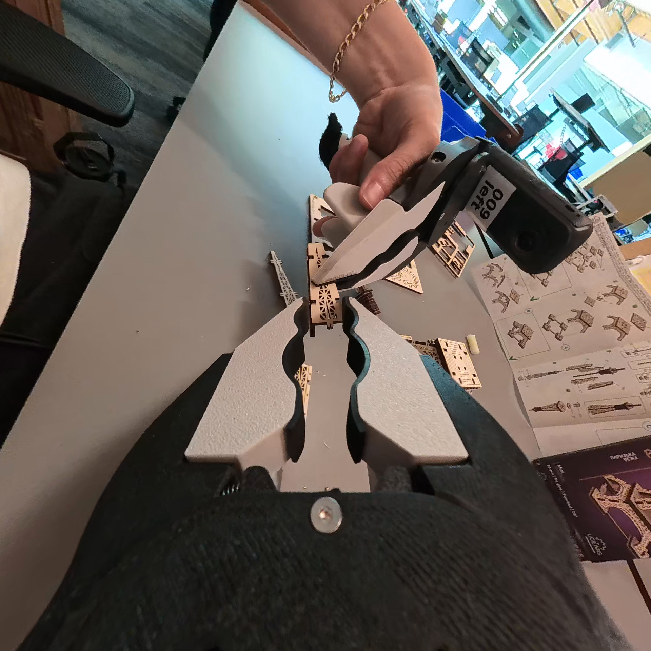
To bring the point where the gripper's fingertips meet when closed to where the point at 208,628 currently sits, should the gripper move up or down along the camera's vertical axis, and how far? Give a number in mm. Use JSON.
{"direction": "down", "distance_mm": 57}

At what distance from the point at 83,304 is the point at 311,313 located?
0.418 ft

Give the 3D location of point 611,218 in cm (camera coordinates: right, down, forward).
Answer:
(158.7, -59.6, 151.6)

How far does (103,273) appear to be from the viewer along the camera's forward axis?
0.166m

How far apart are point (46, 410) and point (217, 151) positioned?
25.7cm

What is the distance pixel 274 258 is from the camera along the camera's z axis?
0.241m

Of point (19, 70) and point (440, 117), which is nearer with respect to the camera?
point (440, 117)

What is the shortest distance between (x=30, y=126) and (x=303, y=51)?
2.085 feet

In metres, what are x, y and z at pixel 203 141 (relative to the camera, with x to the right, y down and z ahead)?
(-0.119, -0.179, 0.266)

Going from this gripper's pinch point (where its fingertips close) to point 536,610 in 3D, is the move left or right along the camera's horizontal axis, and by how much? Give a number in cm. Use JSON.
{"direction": "right", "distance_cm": 3.1}

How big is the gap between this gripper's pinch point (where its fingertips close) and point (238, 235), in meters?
0.129

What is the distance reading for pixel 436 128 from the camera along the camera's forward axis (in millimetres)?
180

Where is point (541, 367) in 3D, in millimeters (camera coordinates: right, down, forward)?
(294, 56, 370)

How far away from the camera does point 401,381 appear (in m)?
0.084

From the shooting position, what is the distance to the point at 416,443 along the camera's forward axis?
0.217 feet

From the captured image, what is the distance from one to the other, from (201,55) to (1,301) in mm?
2263

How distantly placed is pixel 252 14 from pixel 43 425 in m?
0.693

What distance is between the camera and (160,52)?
4.747ft

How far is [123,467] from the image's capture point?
0.061m

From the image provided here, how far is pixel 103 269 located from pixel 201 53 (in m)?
2.294

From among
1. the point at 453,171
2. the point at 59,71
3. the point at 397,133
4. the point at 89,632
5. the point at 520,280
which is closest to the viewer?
the point at 89,632

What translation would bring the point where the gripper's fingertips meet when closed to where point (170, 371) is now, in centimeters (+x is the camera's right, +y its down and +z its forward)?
(-9.1, 4.1, 0.8)

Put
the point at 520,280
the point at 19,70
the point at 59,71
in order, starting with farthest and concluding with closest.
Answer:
the point at 520,280
the point at 59,71
the point at 19,70

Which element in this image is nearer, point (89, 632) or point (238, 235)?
point (89, 632)

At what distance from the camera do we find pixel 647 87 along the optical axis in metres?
3.881

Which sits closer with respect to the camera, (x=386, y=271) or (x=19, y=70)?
(x=386, y=271)

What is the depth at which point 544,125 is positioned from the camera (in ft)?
10.522
